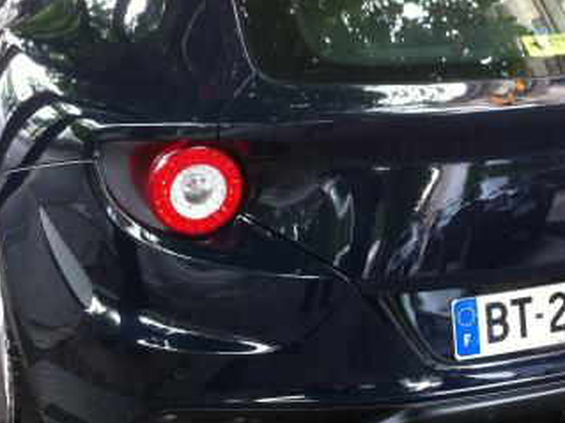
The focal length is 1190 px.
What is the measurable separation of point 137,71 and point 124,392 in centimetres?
68

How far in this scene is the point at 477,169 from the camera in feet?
7.59

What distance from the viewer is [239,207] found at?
89.8 inches

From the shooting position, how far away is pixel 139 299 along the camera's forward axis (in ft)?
7.65

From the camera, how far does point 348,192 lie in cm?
228

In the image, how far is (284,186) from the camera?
2283mm

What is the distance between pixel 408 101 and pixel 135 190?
1.84ft

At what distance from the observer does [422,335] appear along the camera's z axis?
7.68 feet

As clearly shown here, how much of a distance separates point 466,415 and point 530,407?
5.7 inches

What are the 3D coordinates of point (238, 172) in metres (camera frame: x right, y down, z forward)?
(-0.08, -0.07, 2.27)

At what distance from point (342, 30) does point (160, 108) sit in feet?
1.46

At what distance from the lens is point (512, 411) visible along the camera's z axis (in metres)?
2.37

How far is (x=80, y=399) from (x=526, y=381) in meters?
0.90

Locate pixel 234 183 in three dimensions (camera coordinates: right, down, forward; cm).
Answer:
(-9, -5, 226)

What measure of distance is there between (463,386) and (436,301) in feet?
0.58

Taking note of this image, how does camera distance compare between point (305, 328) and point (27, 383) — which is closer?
point (305, 328)

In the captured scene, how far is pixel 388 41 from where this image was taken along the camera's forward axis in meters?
2.54

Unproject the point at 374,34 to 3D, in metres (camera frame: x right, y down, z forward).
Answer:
(0.20, -0.38, 2.55)

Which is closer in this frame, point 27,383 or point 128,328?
point 128,328

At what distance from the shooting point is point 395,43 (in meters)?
2.54

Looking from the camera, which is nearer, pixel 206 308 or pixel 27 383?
pixel 206 308
